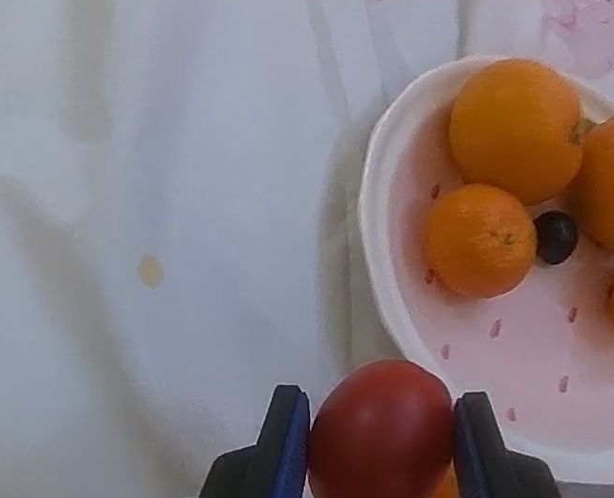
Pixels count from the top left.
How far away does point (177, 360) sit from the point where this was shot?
I'd say 179 mm.

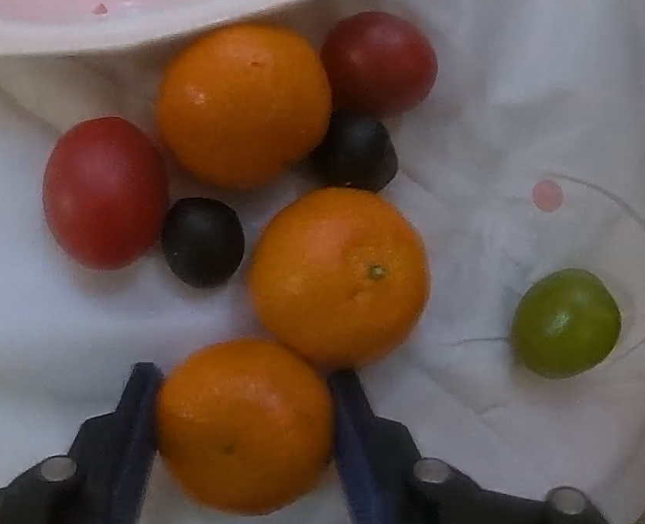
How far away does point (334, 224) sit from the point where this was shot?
I'd say 111 mm.

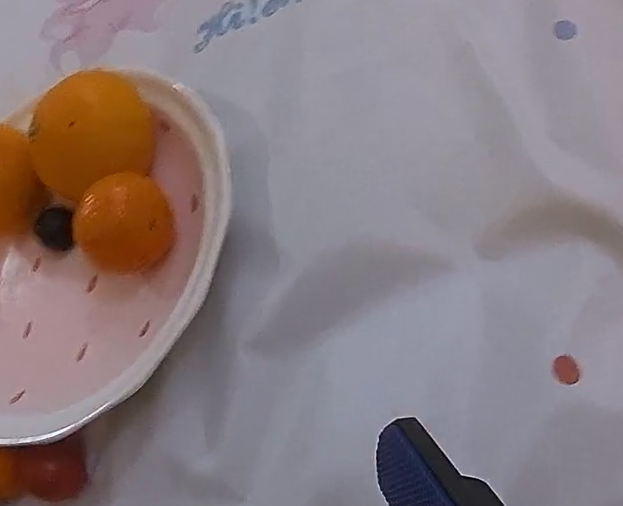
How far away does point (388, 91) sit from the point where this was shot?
I'd say 215 mm.

